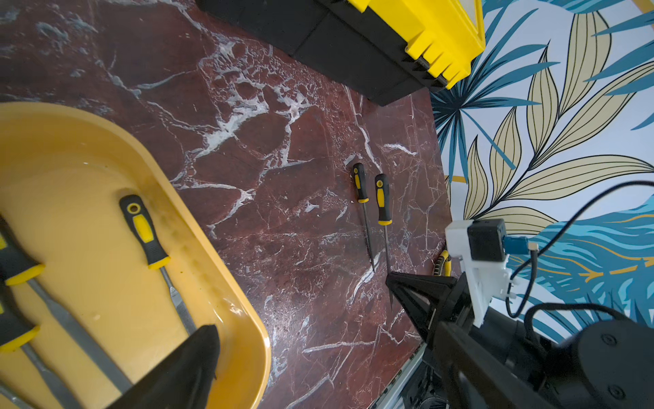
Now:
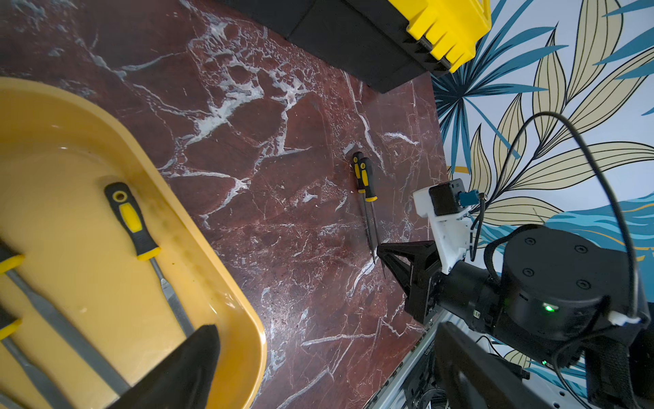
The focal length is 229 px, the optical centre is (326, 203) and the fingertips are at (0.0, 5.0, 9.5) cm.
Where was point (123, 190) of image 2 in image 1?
[137, 202]
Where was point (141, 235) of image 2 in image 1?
[152, 245]
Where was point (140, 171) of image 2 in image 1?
[154, 184]
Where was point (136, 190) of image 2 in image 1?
[149, 202]
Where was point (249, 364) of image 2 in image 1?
[253, 371]
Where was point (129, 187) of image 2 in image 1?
[142, 200]
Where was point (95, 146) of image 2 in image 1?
[112, 161]
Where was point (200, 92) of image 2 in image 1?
[208, 107]
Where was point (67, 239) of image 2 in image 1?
[84, 249]
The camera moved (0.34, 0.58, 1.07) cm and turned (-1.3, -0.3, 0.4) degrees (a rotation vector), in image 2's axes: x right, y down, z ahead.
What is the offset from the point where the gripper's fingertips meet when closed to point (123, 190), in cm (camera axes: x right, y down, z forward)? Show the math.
Same point in image 1: (137, 202)
Lens distortion: small
Without the rotation = (137, 202) rotated by (1.3, 0.3, -0.4) degrees = (139, 198)
Disparity in x = 139 - 123 = 16 px
Pixels from centre = 139 - 326 = -187 px
Depth = (focal length * move right - pixels from centre * move ahead) / disparity = (229 * 0.34 - (-187) * 1.07) / 16 = (77.86 - (-200.09)) / 16 = 277.95 / 16 = 17.4 cm
Right of the camera = (x - centre x) * depth / focal length = (123 - 326) * 17.4 / 229 = -15.4 cm
Down from the camera = (y - centre y) * depth / focal length = (190 - 203) * 17.4 / 229 = -1.0 cm
From the fingertips = (right, down, depth) - fingertips = (-15.4, -1.0, 17.4) - (0.0, 5.0, 9.5) = (-15.4, -6.0, 7.9) cm
Between the fingers? no
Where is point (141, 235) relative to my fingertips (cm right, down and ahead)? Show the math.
Same point in image 1: (152, 245)
Lens distortion: small
Without the rotation = (152, 245) rotated by (1.3, 0.3, -0.4) degrees = (155, 241)
Disparity in x = 155 - 141 = 14 px
Pixels from centre = 155 - 326 = -171 px
Depth = (focal length * move right - pixels from centre * move ahead) / disparity = (229 * 0.34 - (-171) * 1.07) / 14 = (77.86 - (-182.97)) / 14 = 260.83 / 14 = 18.6 cm
Right of the camera ≈ -15.1 cm
Down from the camera ≈ 2.4 cm
From the fingertips = (right, down, depth) - fingertips = (-15.1, 2.4, 18.6) - (0.0, 5.0, 9.5) = (-15.1, -2.6, 9.1) cm
Between the fingers? no
